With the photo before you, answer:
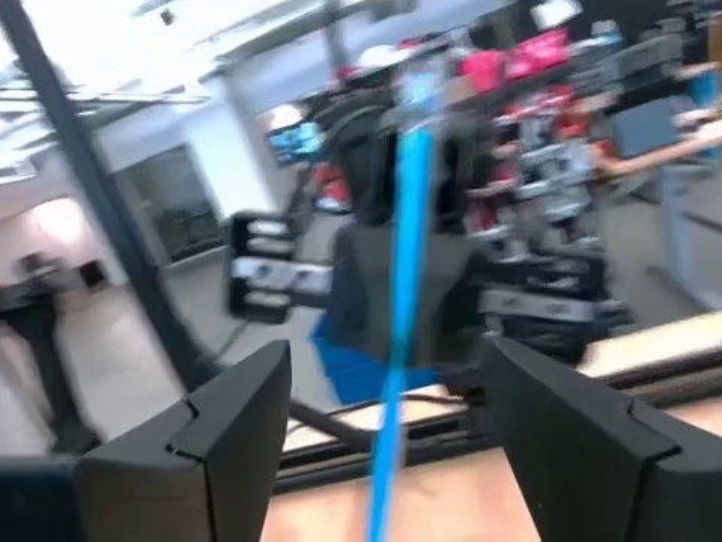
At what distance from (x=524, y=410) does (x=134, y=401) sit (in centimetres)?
377.6

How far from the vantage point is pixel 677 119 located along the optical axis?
1.960 meters

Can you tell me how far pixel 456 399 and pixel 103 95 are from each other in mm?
4641

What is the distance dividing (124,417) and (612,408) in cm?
361.6

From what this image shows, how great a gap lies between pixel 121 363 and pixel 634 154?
4101mm

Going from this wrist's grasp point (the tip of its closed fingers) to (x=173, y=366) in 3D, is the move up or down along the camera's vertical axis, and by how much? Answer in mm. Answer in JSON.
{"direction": "down", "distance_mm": 108}

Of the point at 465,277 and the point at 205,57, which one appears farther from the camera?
the point at 205,57

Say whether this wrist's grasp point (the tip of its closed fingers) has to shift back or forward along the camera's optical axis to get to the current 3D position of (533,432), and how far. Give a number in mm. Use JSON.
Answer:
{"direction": "back", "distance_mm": 24}

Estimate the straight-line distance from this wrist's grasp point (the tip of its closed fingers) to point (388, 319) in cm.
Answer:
7.3

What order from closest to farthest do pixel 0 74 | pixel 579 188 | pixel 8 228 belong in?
1. pixel 579 188
2. pixel 0 74
3. pixel 8 228

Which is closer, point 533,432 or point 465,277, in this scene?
point 533,432

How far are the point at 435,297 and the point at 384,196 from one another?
0.370 feet

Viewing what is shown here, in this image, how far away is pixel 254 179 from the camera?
5.342 m

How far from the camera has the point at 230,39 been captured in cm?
462.0

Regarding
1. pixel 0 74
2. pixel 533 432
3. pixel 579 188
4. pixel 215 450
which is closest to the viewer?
pixel 215 450

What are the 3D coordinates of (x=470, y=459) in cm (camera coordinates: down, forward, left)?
(24.5, 63.8, -14.1)

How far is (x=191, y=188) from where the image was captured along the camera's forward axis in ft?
17.346

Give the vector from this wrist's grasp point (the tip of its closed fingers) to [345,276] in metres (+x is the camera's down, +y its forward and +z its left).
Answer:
(-0.017, 0.112, 0.013)

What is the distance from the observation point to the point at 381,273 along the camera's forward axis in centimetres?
20.7

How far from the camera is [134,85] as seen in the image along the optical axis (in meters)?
4.599

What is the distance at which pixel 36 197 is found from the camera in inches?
188.03

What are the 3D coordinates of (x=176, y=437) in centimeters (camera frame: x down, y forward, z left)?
(2.1, 6.1, 2.4)

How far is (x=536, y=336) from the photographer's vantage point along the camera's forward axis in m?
0.244

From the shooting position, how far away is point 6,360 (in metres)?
2.339

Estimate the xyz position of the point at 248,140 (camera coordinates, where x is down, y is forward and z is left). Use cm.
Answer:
(-140.6, 523.2, 121.9)

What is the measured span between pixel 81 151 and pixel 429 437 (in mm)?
575

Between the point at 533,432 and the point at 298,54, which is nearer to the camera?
the point at 533,432
